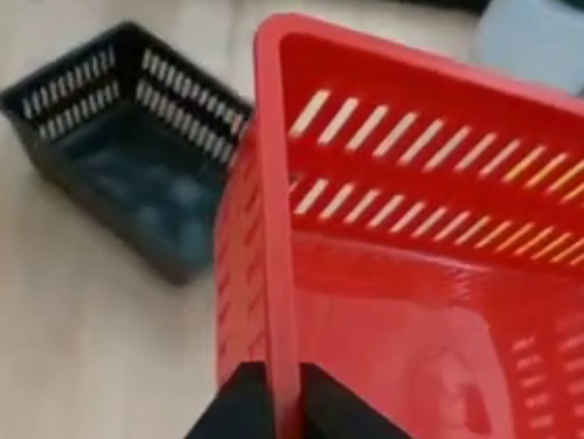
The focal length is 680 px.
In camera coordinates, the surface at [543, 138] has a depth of 0.172 m.
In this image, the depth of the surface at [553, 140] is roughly 0.173 m.
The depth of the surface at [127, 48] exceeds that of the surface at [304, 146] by 0.262 m.
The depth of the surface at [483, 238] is 0.202 m.
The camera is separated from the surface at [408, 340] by 0.189 m.
